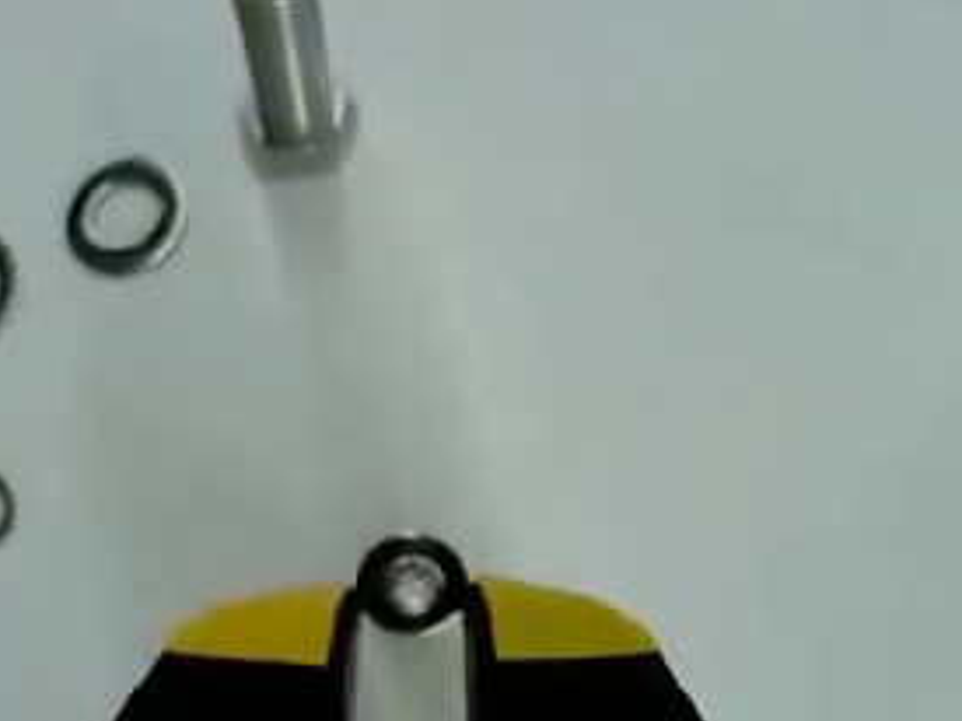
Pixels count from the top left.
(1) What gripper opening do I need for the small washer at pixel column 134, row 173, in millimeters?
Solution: 33 mm
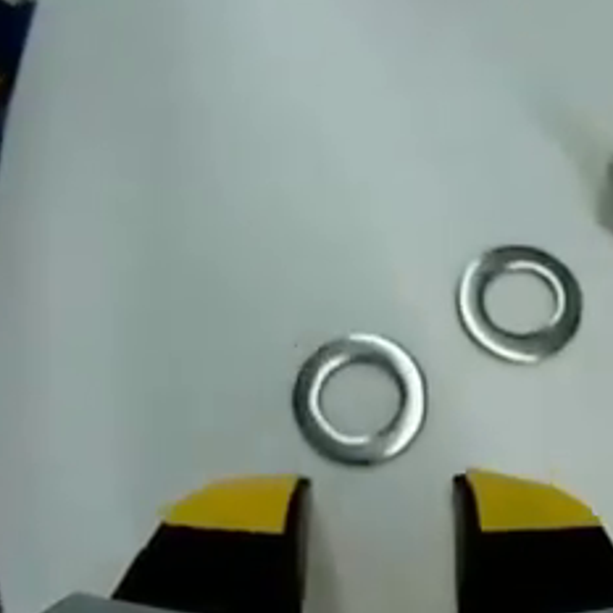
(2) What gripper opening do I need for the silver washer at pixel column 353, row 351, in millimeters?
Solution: 35 mm
